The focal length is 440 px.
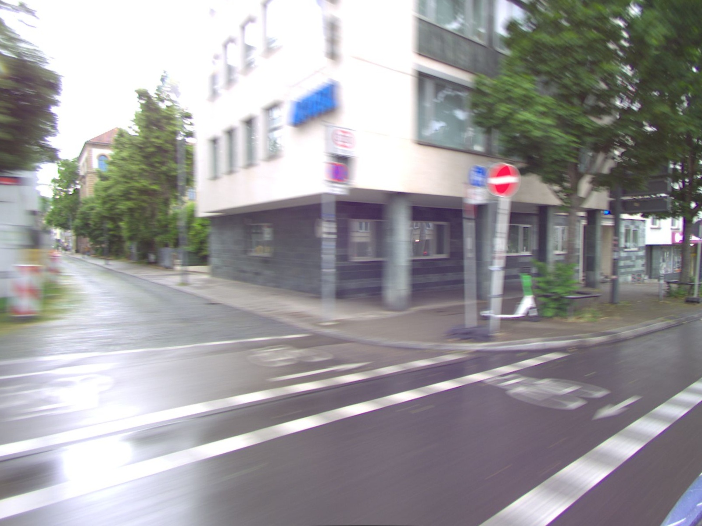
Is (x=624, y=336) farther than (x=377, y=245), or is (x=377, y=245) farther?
(x=377, y=245)

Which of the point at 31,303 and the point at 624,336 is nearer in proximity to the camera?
the point at 624,336

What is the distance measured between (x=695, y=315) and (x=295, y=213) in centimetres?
1226

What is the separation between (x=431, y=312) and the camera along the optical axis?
10.8m

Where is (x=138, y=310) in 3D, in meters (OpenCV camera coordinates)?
(-5.40, 1.17, 11.30)

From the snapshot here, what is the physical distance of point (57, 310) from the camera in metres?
10.7

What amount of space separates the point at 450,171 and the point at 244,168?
7.27 metres

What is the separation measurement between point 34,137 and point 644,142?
61.9 feet

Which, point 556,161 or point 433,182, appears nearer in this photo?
point 556,161

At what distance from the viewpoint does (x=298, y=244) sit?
598 inches

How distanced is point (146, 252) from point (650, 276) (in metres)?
43.0

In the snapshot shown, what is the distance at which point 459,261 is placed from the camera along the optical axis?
16.4 meters

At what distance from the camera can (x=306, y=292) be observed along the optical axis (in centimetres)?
1468

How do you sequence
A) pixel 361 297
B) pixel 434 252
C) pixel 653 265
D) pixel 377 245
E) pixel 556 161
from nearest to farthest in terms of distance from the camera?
pixel 556 161, pixel 361 297, pixel 377 245, pixel 434 252, pixel 653 265

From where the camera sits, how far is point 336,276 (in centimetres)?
1341

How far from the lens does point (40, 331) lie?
8207 millimetres

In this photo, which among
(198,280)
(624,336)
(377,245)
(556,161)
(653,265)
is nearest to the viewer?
(624,336)

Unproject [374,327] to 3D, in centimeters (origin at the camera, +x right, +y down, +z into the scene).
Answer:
(47, 127, 891)

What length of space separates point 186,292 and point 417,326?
1047 cm

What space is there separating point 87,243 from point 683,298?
290 ft

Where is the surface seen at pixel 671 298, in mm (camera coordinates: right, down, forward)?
(11286, 1199, 14943)

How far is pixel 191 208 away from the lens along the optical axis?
3054 cm

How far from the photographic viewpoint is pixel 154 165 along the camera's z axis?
33.9 m
